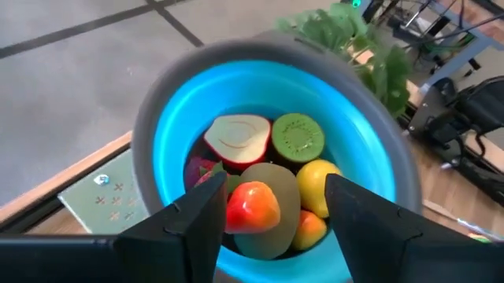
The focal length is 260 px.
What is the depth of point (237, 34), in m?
1.981
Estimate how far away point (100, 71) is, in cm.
144.6
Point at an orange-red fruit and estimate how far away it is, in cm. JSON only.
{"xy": [253, 209], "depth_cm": 14.7}
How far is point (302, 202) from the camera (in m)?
0.214
